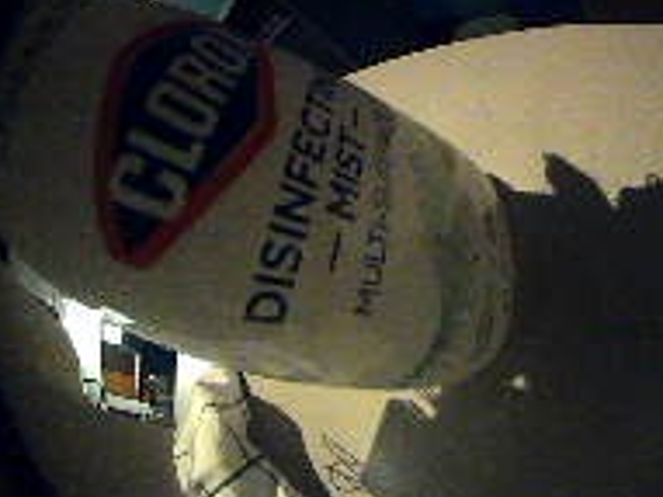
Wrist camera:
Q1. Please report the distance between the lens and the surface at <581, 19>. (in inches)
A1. 16.9 inches

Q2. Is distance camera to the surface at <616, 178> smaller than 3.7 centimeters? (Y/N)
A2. N

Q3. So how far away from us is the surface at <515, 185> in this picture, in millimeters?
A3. 98 millimeters

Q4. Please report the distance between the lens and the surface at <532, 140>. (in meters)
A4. 0.094 meters

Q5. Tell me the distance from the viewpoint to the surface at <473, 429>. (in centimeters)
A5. 8.8 centimeters

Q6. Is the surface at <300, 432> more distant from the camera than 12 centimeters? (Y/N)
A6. Y

